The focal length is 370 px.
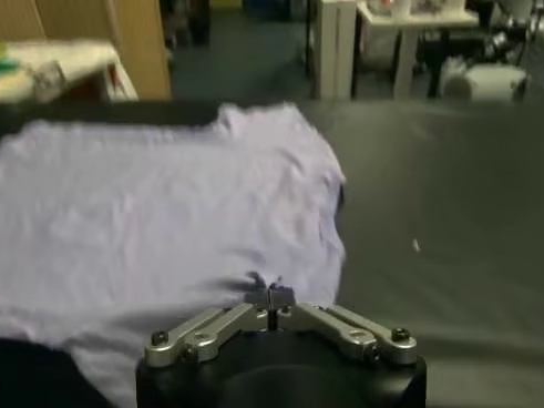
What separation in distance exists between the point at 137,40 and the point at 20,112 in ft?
6.537

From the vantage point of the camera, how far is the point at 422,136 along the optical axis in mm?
573

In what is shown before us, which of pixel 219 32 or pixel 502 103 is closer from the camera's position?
pixel 502 103

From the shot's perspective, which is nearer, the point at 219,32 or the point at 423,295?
the point at 423,295

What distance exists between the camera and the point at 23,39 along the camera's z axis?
7.001 feet

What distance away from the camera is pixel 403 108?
26.19 inches

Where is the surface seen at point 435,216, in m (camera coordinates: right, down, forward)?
(0.182, 0.014, 0.415)

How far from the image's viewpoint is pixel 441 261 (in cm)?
35.8

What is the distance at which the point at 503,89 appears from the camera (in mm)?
2549

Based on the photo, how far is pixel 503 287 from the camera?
0.330 m

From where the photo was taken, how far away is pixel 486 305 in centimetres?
31.4

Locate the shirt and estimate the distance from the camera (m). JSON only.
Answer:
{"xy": [116, 210], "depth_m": 0.414}

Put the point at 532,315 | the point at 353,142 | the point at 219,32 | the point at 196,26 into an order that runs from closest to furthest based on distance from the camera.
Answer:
the point at 532,315
the point at 353,142
the point at 196,26
the point at 219,32

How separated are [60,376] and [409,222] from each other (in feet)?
1.185

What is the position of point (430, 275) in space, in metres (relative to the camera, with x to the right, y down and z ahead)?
(0.146, 0.066, 0.344)

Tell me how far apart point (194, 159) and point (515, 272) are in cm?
39.9

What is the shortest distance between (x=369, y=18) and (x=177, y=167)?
3.798 feet

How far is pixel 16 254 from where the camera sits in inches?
14.00
